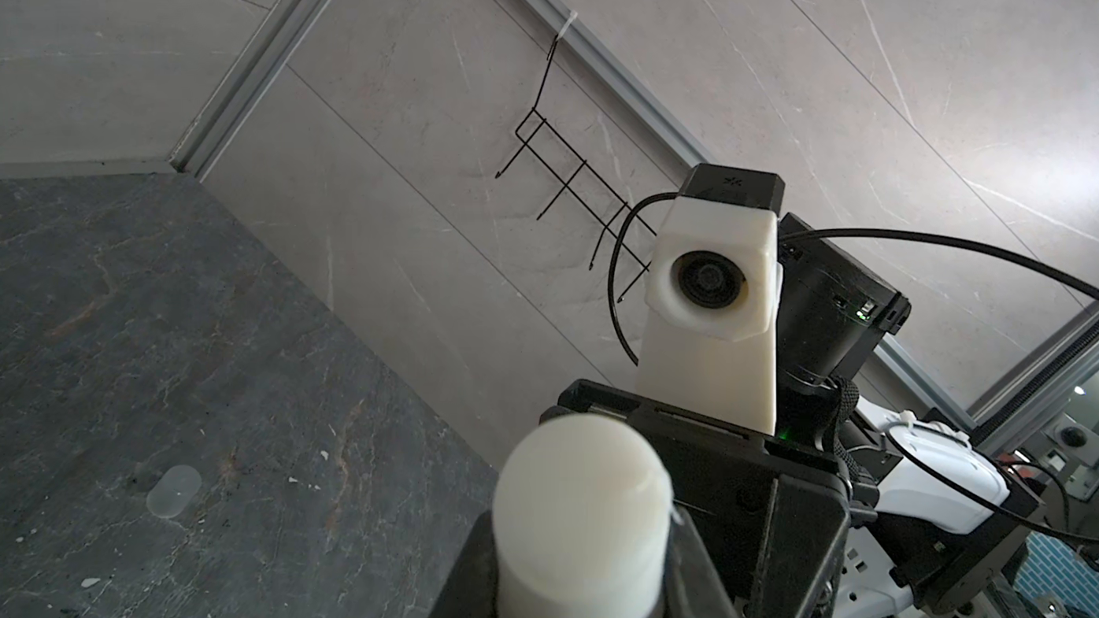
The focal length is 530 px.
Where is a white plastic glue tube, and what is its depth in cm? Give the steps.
Position in the image: (581, 490)
Opposite edges: (498, 577), (662, 577)
Span in pixels = 662 - 498 = 164 px
Real span ≈ 2.0 cm
Distance from the camera = focal length · real span / span in pixels = 530 · 2.0 / 164 = 6.5 cm
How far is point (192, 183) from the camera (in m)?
0.688
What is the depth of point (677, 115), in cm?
69.3
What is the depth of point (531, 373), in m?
0.764
